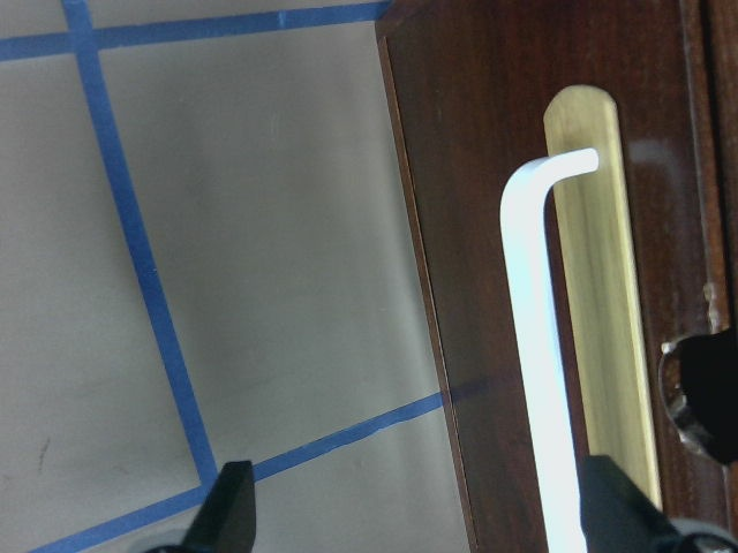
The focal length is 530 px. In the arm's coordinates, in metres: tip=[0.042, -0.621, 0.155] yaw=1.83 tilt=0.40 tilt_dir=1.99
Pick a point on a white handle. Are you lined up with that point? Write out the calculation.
White handle: at (528, 184)
Going straight down, the gripper lands at: (291, 368)
Offset right in the picture ≈ 0.036 m
Offset up in the picture ≈ 0.086 m
Picture right, in the arm's axes = (cos(yaw), sin(yaw)) = (cos(1.83), sin(1.83)) = (-0.256, 0.967)
Picture up, in the arm's axes = (-sin(yaw), cos(yaw)) = (-0.967, -0.256)
Move = offset right · picture right + offset up · picture up = 0.036 · (-0.256, 0.967) + 0.086 · (-0.967, -0.256) = (-0.092, 0.013) m
Goal = tip + move = (0.042, -0.621) + (-0.092, 0.013) = (-0.050, -0.608) m
Length of the move = √((-0.092)² + 0.013²) = 0.093 m
Lined up (within 0.02 m)? 0.093 ≥ 0.02, so no
